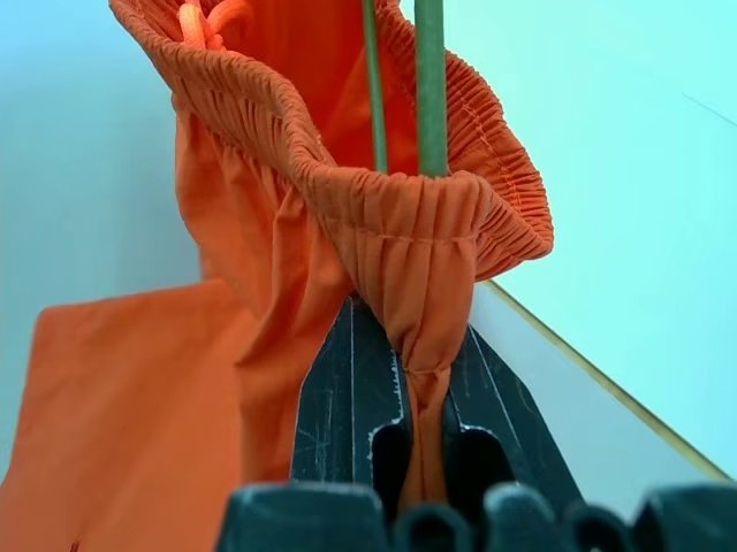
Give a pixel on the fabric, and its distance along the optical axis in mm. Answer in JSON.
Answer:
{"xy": [419, 263], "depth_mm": 63}

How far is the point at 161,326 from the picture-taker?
0.237 metres

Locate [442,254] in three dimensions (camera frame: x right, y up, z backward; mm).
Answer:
(11, 3, -63)

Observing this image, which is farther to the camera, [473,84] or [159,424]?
[159,424]

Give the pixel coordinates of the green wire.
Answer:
[430,81]

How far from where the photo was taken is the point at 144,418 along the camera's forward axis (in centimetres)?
21.5

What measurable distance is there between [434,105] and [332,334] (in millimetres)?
38

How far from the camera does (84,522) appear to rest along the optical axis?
19.1 centimetres

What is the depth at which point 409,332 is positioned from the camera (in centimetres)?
6.7

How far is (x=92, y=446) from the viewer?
8.15 inches

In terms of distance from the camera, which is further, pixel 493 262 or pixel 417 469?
pixel 493 262

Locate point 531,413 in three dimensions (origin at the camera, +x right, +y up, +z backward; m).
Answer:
(0.024, -0.019, -0.063)

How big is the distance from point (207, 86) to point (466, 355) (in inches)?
3.59

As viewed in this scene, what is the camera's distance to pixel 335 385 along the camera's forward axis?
0.064 metres

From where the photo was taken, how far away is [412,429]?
6.5 cm

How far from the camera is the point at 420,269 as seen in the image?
2.51 inches

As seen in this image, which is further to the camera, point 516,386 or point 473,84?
point 473,84

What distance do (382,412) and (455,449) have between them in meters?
0.012

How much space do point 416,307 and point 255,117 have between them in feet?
0.214
